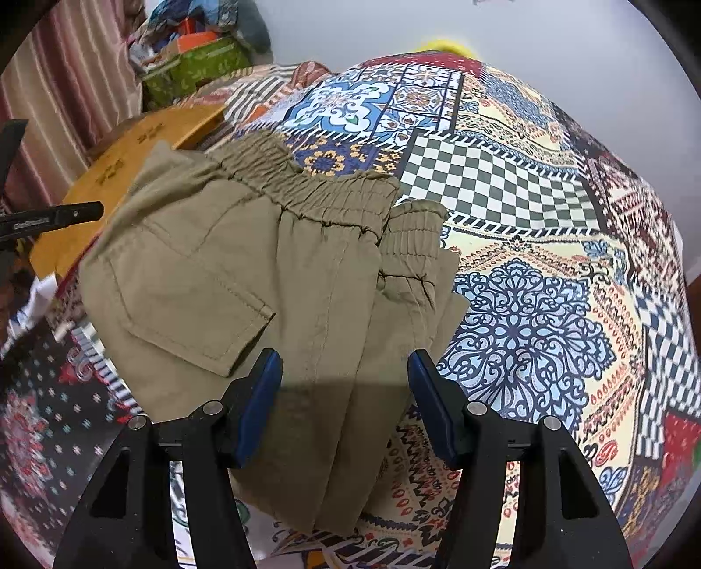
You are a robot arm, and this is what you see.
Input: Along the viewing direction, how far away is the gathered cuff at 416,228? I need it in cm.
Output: Around 15.1 centimeters.
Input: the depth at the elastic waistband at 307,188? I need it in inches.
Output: That's 6.8 inches.
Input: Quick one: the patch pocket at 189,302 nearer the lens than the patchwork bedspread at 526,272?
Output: yes
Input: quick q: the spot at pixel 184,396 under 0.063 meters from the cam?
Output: no
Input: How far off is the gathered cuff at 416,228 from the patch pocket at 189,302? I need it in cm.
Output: Looks like 13.4 centimeters.
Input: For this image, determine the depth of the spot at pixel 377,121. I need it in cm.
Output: About 27.5 centimeters from the camera.
